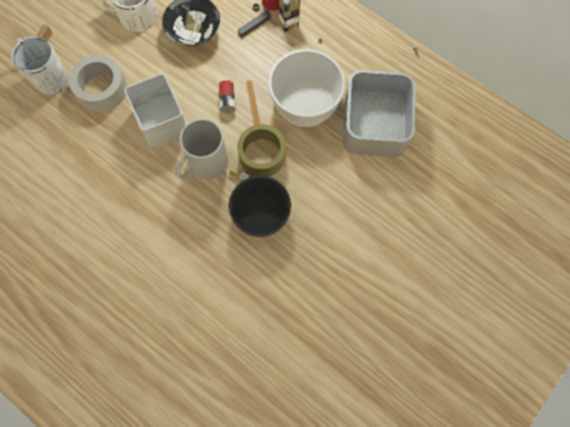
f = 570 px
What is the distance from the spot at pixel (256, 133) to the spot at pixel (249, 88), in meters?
0.123

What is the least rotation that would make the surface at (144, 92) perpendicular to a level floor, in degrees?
0

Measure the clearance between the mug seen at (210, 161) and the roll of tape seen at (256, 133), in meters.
0.022

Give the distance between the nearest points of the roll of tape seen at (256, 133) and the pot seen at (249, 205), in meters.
0.016

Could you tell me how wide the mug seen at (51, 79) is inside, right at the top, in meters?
0.076

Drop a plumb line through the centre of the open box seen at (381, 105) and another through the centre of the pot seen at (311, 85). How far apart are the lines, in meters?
0.157

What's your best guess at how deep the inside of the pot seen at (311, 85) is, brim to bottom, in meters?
0.073

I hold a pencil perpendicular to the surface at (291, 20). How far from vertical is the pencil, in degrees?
90

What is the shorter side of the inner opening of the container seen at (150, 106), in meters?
0.083

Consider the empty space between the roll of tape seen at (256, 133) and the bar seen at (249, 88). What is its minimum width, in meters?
0.011

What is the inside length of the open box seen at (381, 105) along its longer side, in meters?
0.145

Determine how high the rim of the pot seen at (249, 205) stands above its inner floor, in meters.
0.050

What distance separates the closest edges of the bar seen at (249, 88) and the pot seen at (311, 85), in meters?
0.039

